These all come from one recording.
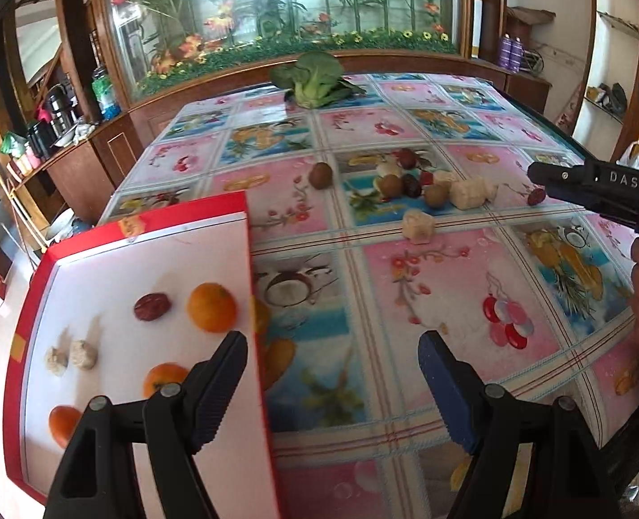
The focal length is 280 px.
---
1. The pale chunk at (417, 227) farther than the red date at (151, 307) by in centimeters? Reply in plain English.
Approximately 3.0 cm.
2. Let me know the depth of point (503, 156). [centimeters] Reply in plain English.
I'd estimate 28.7 cm.
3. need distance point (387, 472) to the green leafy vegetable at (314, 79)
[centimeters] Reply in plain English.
I'd say 48.8 cm.
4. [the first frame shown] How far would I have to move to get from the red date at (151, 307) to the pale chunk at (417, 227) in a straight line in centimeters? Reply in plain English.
20.0 cm or so.
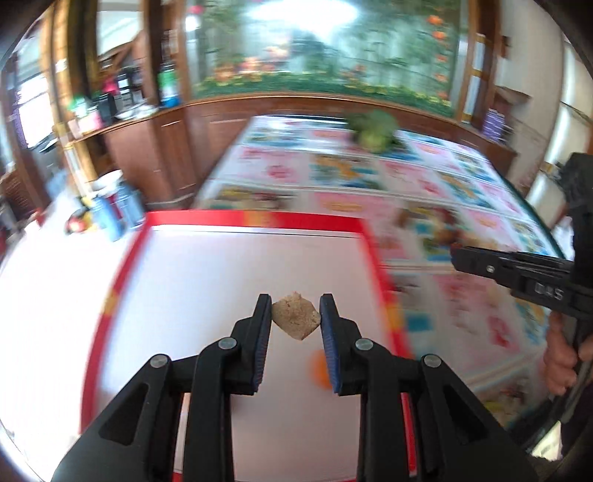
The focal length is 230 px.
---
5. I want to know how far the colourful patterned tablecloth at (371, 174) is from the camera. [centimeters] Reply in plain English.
Somewhere near 38.5 cm.
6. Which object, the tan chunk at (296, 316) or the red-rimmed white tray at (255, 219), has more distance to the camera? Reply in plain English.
The red-rimmed white tray is deeper.
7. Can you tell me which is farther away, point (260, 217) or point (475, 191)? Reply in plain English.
The farther one is point (475, 191).
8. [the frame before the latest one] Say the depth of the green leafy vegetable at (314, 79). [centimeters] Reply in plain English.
Its depth is about 38.0 cm.
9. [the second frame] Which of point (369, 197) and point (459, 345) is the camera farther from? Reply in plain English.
Point (369, 197) is the more distant one.
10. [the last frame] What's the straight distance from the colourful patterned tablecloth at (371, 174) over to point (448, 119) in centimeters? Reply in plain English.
Roughly 131.0 cm in a straight line.
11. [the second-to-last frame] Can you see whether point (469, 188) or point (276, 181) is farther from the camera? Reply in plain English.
That's point (276, 181).
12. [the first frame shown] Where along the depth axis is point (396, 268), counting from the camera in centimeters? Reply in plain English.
The camera is 19.2 cm from point (396, 268).
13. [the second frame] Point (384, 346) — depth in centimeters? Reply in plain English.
17.2 cm.
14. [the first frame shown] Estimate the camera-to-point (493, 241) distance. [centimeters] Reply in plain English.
Its depth is about 19.8 cm.
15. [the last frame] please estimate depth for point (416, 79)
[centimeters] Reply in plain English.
It's roughly 99.6 cm from the lens.
